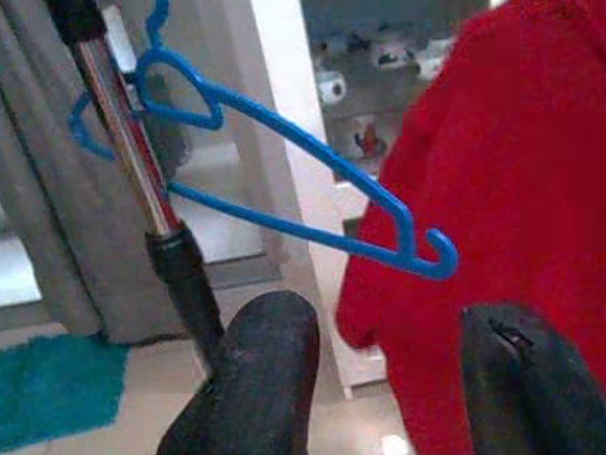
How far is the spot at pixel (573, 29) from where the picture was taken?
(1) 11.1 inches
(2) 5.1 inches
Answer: 1
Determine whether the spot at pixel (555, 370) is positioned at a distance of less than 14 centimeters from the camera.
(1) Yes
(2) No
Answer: 1
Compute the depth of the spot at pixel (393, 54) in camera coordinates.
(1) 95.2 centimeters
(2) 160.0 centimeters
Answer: 1
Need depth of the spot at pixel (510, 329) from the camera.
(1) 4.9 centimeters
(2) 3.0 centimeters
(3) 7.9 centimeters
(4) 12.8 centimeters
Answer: 3
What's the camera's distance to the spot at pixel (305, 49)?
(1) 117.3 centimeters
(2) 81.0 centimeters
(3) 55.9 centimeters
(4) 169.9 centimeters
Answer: 2
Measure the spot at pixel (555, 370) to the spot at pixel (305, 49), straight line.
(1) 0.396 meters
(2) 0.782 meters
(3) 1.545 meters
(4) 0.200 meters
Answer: 2
